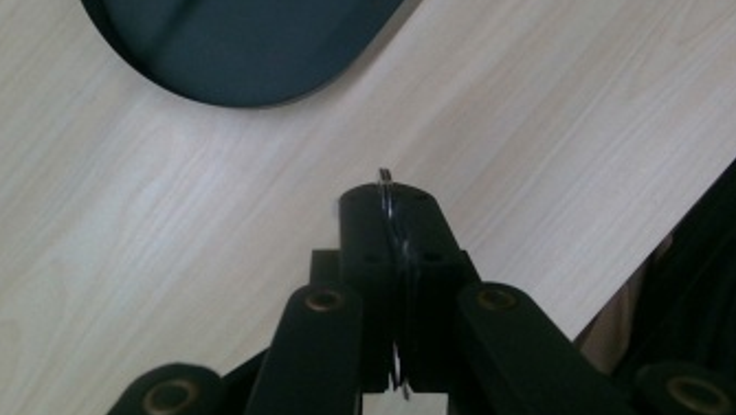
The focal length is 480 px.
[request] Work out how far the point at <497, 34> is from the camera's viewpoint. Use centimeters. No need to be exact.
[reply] 26 centimeters.
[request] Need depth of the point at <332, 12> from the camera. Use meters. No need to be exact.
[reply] 0.24 meters.
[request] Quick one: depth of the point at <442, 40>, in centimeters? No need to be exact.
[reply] 25 centimeters.
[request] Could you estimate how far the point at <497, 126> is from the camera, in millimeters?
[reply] 263 millimeters.
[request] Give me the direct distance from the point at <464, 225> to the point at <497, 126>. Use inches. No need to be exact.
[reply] 2 inches.
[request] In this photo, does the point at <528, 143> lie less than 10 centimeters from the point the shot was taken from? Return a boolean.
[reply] False
